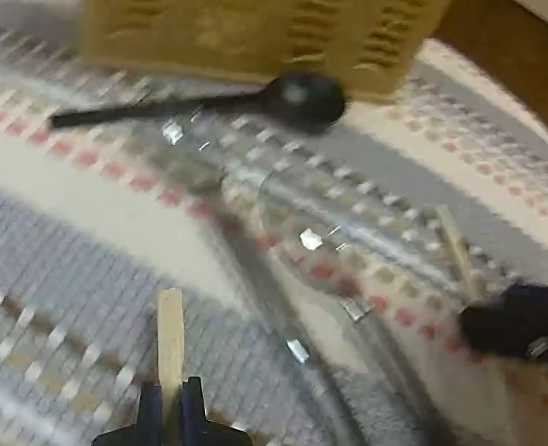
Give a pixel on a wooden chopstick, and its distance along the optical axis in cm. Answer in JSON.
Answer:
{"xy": [172, 341], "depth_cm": 14.8}

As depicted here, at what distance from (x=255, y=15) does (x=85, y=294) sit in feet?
0.513

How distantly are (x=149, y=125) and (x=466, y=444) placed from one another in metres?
0.209

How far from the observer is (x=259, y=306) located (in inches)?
6.89

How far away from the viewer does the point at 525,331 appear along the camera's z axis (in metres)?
0.145

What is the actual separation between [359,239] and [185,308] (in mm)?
91

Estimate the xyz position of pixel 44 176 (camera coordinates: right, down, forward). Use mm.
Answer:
(-98, -23, 179)

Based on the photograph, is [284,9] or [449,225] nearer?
[284,9]

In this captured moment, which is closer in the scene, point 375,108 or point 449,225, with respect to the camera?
point 449,225

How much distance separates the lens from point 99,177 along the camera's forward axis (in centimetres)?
18.7

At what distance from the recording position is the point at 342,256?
0.203 metres

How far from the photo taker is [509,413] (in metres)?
0.187

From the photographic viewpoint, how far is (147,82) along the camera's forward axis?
0.760 feet

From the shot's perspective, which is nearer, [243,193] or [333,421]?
[333,421]

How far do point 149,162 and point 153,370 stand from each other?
0.314 ft

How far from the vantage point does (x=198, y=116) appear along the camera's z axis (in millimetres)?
226

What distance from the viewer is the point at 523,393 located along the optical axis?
196 millimetres

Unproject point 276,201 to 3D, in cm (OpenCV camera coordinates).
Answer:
(0.1, -1.0, 20.9)
